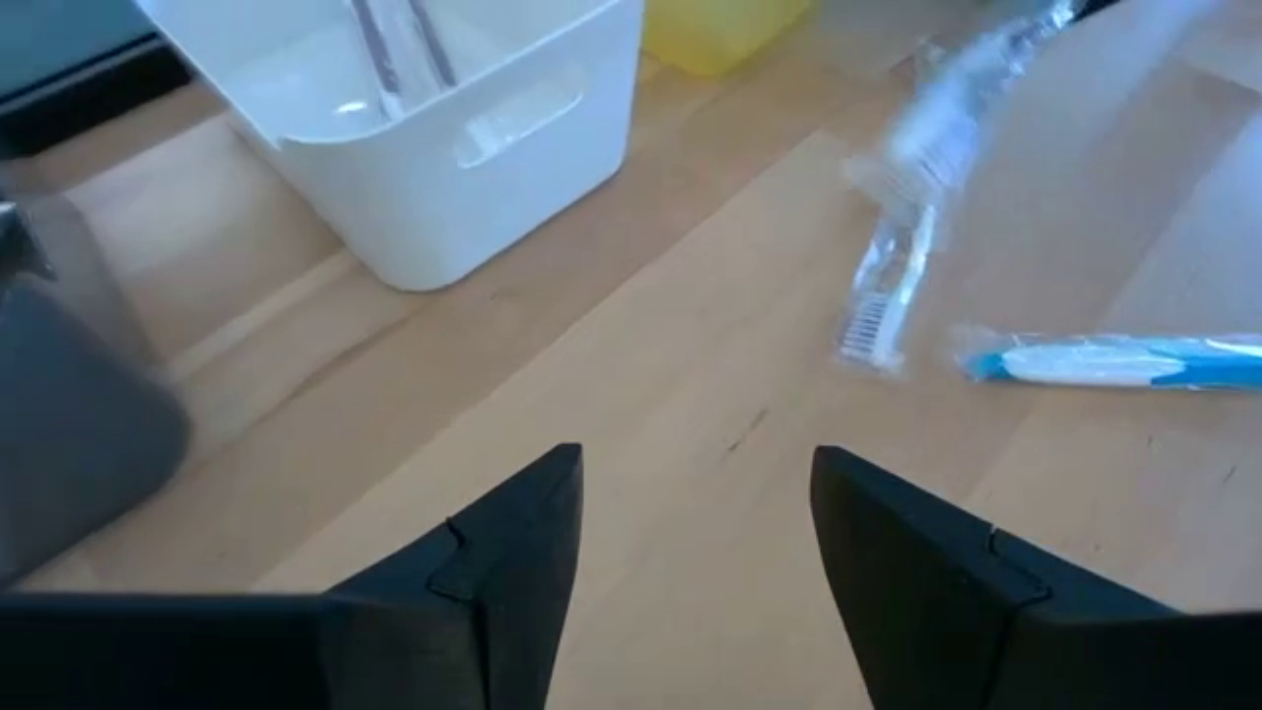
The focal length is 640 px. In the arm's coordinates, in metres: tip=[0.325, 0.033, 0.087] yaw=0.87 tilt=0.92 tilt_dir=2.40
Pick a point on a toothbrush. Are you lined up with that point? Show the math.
Toothbrush: at (1193, 363)
Going straight down, the gripper lands at: (655, 599)
Offset right in the picture ≈ 0.187 m
Offset up in the picture ≈ 0.076 m
Picture right, in the arm's axes = (cos(yaw), sin(yaw)) = (cos(0.87), sin(0.87)) = (0.645, 0.764)
Picture up, in the arm's axes = (-sin(yaw), cos(yaw)) = (-0.764, 0.645)
Move = offset right * picture right + offset up * picture up = 0.187 * (0.645, 0.764) + 0.076 * (-0.764, 0.645) = (0.063, 0.192) m
New position = tip + move = (0.325, 0.033) + (0.063, 0.192) = (0.388, 0.225) m
Distance to move = sqrt(0.063^2 + 0.192^2) = 0.202 m
Lined up (within 0.02 m)? 0.202 >= 0.02, so no
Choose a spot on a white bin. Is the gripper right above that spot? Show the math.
White bin: at (430, 194)
Going straight down, the gripper lands at: (655, 599)
Offset right in the picture ≈ -0.074 m
Offset up in the picture ≈ 0.113 m
Picture right, in the arm's axes = (cos(yaw), sin(yaw)) = (cos(0.87), sin(0.87)) = (0.645, 0.764)
Picture up, in the arm's axes = (-sin(yaw), cos(yaw)) = (-0.764, 0.645)
Move = offset right * picture right + offset up * picture up = -0.074 * (0.645, 0.764) + 0.113 * (-0.764, 0.645) = (-0.134, 0.016) m
New position = tip + move = (0.325, 0.033) + (-0.134, 0.016) = (0.191, 0.049) m
Distance to move = sqrt((-0.134)^2 + 0.016^2) = 0.135 m
Lined up (within 0.02 m)? 0.135 >= 0.02, so no
